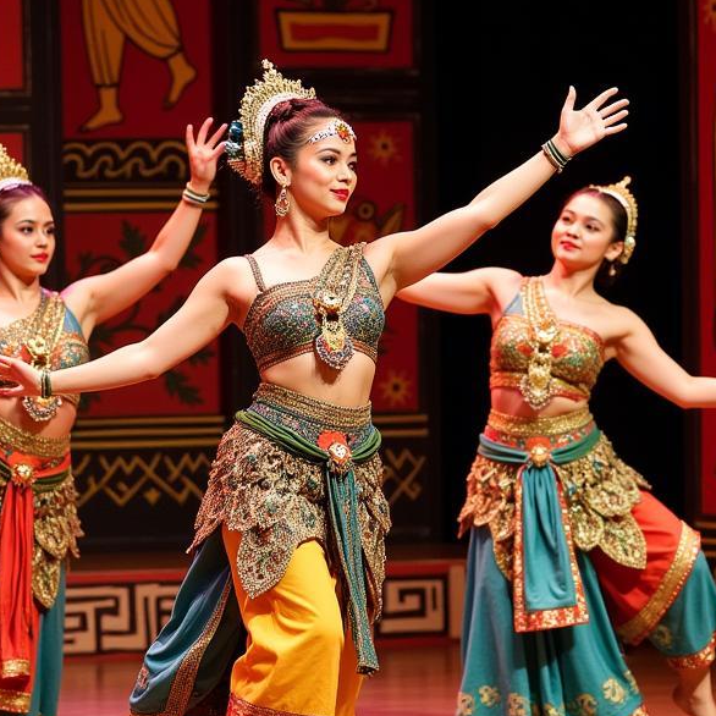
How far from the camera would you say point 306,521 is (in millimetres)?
8427

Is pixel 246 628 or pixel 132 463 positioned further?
pixel 132 463

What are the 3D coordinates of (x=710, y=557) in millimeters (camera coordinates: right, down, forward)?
(1018, 577, 13706)

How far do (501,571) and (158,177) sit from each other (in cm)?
532

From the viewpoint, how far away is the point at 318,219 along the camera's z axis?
346 inches

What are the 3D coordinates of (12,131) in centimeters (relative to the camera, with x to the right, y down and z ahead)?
(-106, -70, 1452)

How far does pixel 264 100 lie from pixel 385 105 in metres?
6.70

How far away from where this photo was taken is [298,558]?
836 centimetres

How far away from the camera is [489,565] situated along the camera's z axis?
1065 cm

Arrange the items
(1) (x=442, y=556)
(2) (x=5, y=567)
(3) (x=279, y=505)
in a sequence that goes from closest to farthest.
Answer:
1. (3) (x=279, y=505)
2. (2) (x=5, y=567)
3. (1) (x=442, y=556)

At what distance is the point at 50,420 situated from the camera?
10.2 metres

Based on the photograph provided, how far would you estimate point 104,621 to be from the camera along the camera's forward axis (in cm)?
1416

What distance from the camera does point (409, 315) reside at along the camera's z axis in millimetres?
15808

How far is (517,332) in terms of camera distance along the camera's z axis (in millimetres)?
10576

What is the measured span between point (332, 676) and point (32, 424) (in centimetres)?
203

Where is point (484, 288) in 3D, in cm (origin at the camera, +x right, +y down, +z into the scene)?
(29, -16, 1074)

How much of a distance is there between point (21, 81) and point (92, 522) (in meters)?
1.74

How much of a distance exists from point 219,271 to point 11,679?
1629 millimetres

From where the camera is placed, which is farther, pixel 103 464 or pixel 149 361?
pixel 103 464

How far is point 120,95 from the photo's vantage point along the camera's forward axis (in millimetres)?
15666

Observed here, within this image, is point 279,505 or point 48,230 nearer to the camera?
point 279,505

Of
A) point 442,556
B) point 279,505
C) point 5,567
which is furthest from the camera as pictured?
point 442,556

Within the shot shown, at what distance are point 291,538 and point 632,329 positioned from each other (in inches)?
97.1
